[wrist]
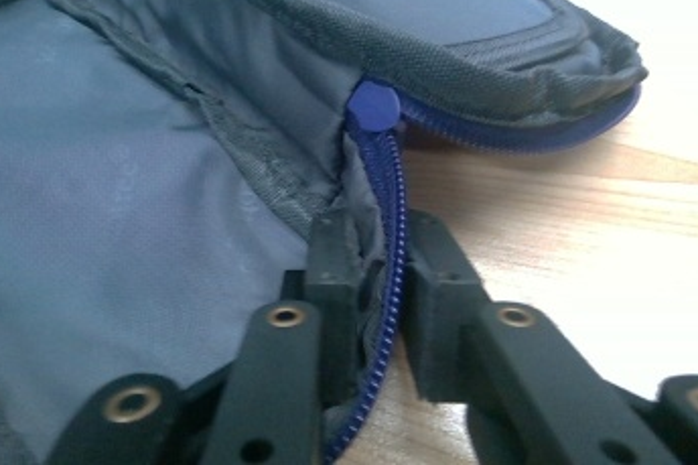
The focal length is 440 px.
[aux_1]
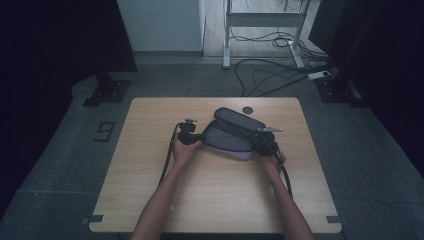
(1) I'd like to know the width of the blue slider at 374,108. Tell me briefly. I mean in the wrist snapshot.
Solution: About 1.1 centimetres, judging by the image.
